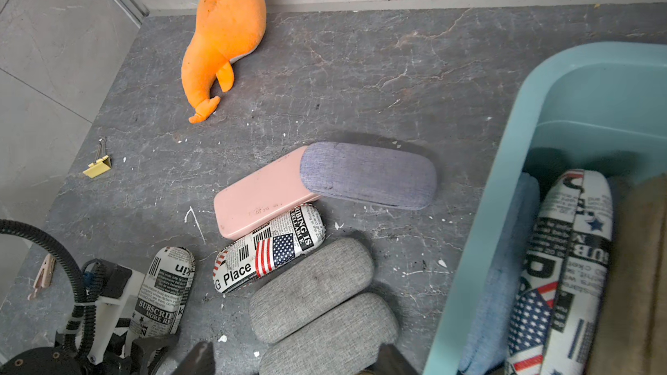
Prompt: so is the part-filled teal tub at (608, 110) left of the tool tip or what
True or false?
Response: False.

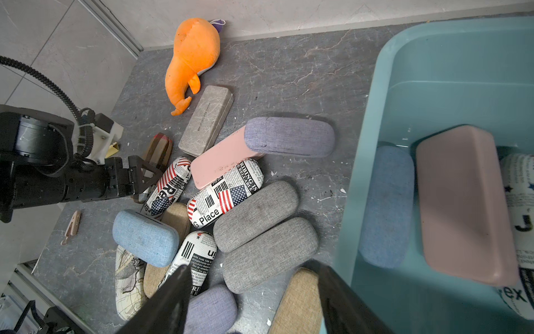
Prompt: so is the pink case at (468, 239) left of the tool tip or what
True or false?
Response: False.

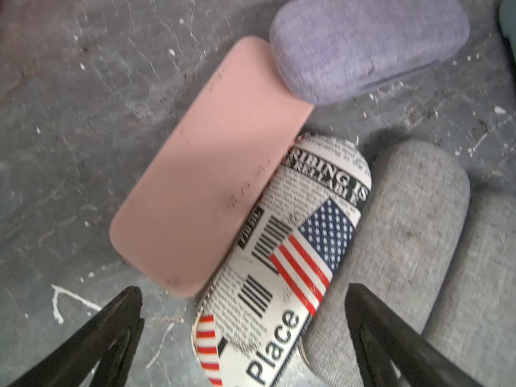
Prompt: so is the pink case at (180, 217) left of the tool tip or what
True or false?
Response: True.

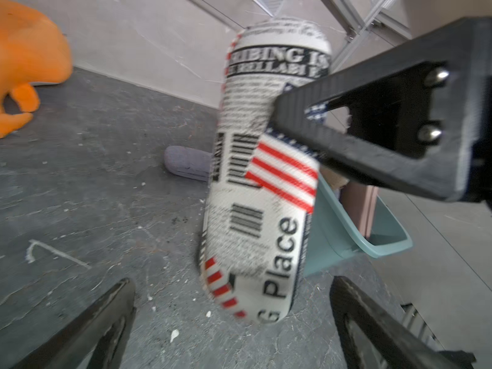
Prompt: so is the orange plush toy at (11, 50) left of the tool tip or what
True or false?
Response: True.

